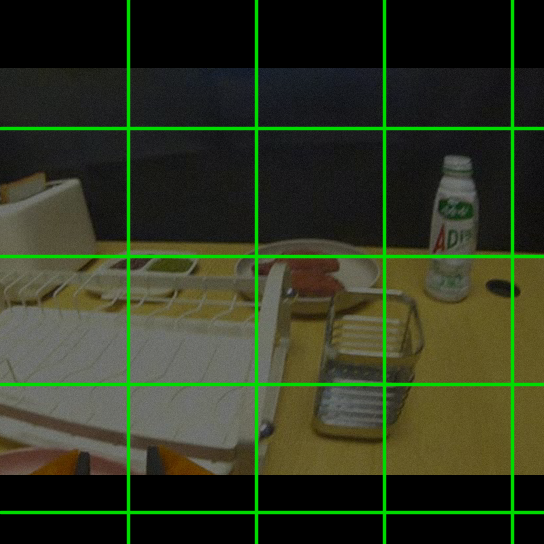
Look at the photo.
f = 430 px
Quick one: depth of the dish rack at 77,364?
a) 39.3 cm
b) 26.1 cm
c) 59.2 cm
a
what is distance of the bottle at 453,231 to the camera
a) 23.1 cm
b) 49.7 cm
b
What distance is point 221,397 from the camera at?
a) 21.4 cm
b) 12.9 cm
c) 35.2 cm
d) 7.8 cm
c
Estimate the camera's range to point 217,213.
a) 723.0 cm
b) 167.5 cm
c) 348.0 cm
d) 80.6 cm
d
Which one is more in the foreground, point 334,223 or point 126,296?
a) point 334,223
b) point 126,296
b
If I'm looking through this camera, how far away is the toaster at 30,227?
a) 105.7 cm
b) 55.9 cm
b
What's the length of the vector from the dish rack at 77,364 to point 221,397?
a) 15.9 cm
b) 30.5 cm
a
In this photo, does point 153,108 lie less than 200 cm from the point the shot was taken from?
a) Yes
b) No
a
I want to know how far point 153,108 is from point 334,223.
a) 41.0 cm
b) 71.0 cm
a
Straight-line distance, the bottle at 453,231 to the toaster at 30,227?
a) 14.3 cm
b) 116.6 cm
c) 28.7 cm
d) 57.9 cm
d
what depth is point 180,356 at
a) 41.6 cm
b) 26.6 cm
a
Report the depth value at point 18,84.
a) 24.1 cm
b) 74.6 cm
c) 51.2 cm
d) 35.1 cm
b
